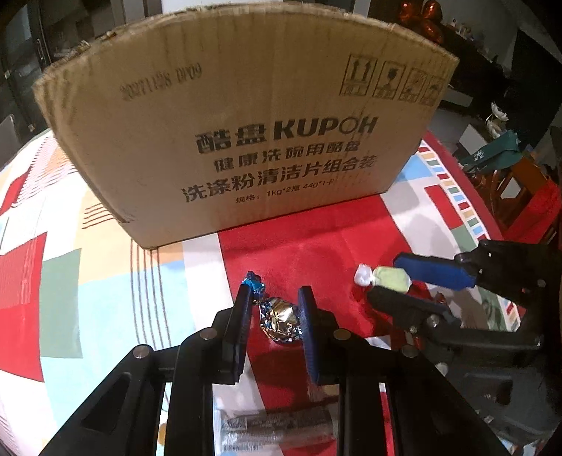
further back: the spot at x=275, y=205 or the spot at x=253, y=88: the spot at x=275, y=205
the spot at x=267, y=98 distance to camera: 89 millimeters
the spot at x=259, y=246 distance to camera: 175 millimeters
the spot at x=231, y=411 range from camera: 111 millimeters
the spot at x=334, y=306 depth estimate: 155 millimeters
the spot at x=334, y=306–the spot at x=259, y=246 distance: 72 millimeters
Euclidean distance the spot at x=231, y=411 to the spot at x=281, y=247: 129 millimeters
